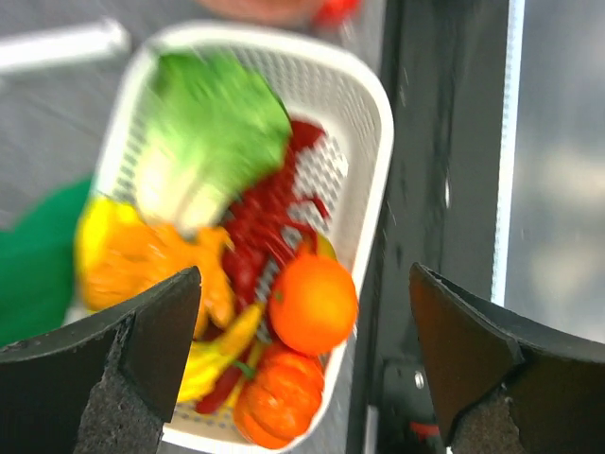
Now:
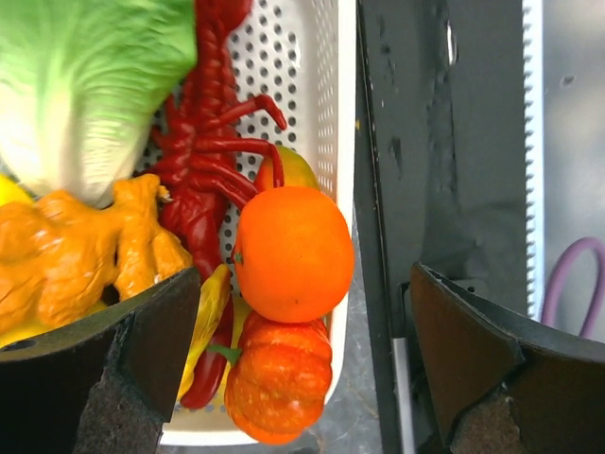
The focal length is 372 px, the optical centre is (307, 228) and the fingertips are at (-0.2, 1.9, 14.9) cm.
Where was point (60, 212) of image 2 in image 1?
[166, 237]
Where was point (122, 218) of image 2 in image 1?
[199, 253]
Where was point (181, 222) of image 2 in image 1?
[234, 267]
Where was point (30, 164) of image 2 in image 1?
[153, 202]
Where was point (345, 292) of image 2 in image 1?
[345, 337]
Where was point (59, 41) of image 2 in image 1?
[202, 135]
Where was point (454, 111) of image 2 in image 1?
[444, 239]
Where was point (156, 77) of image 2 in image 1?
[253, 168]
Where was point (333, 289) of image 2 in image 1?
[338, 332]
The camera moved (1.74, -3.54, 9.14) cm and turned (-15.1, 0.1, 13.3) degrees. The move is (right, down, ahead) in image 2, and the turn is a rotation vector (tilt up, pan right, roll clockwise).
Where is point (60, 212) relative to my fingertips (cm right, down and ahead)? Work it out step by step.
In image 1: (166, 237)
Lens distortion: small
Without the rotation = (166, 237) rotated by (15.1, -0.1, -13.3) degrees = (157, 172)
Shift in x = 157 - 60 = 97 px
Pixels from centre = 157 - 307 = -150 px
Depth = (focal length × move right - pixels from centre × move ahead) / shift = (372 × 1.74 - (-150) × 9.14) / 97 = (647.28 - (-1371)) / 97 = 2018.28 / 97 = 20.8 cm
Right of the camera ≈ -14.0 cm
Down from the camera ≈ -0.9 cm
Offset = (right, down, depth) - fingertips = (-14.0, -0.9, 20.8) - (-0.2, 1.9, 14.9) = (-13.8, -2.8, 5.9) cm
Between the fingers? no
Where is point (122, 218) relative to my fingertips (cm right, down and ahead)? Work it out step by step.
In image 1: (199, 253)
Lens distortion: small
Without the rotation = (199, 253) rotated by (15.1, -0.1, -13.3) degrees = (195, 180)
Shift in x = 195 - 122 = 73 px
Pixels from centre = 195 - 307 = -112 px
Depth = (focal length × move right - pixels from centre × move ahead) / shift = (372 × 1.74 - (-112) × 9.14) / 73 = (647.28 - (-1023.68)) / 73 = 1670.96 / 73 = 22.9 cm
Right of the camera = (x - centre x) × depth / focal length = (122 - 307) × 22.9 / 372 = -11.4 cm
Down from the camera = (y - centre y) × depth / focal length = (218 - 228) × 22.9 / 372 = -0.6 cm
Offset = (right, down, depth) - fingertips = (-11.4, -0.6, 22.9) - (-0.2, 1.9, 14.9) = (-11.2, -2.5, 8.0) cm
Between the fingers? no
